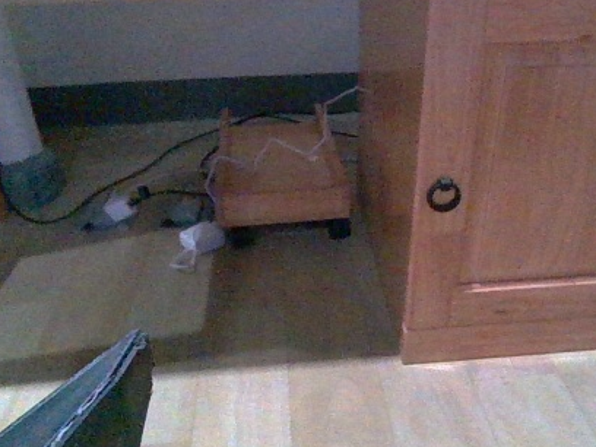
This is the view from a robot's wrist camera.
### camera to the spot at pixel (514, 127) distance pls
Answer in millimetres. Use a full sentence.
From where the picture was taken, the spot at pixel (514, 127) is about 677 millimetres away.

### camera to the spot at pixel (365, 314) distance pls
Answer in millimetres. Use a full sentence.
From where the picture was taken, the spot at pixel (365, 314) is about 956 millimetres away.

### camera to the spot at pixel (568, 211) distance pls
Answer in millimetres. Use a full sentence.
From where the picture was taken, the spot at pixel (568, 211) is about 735 millimetres away.

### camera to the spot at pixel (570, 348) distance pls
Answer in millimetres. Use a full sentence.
From where the picture was taken, the spot at pixel (570, 348) is about 843 millimetres away.

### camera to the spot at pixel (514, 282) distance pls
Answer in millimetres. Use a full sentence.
From where the picture was taken, the spot at pixel (514, 282) is about 785 millimetres away.

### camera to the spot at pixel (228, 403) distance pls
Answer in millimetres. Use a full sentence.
From where the picture was taken, the spot at pixel (228, 403) is about 810 millimetres away.

